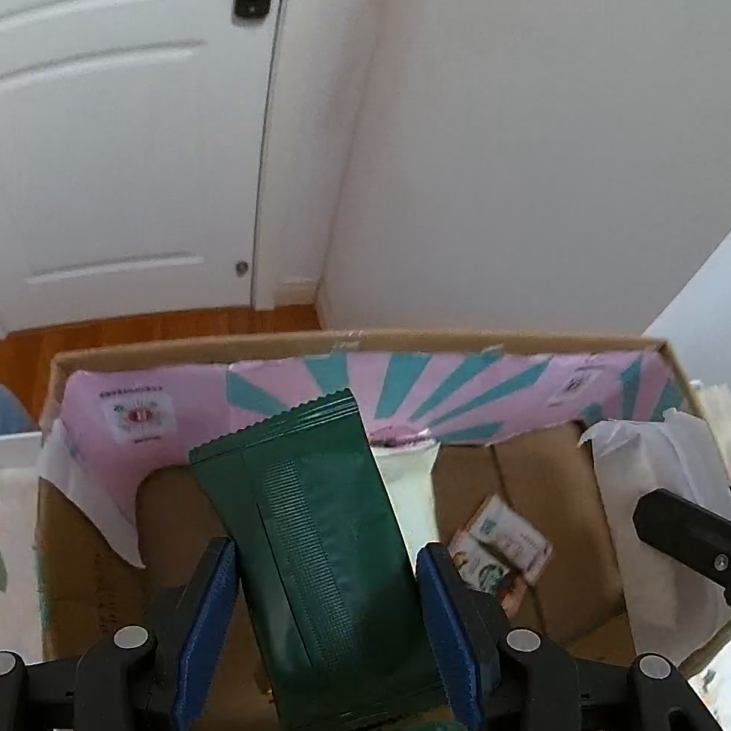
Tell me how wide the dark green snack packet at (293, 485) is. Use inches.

about 1.7 inches

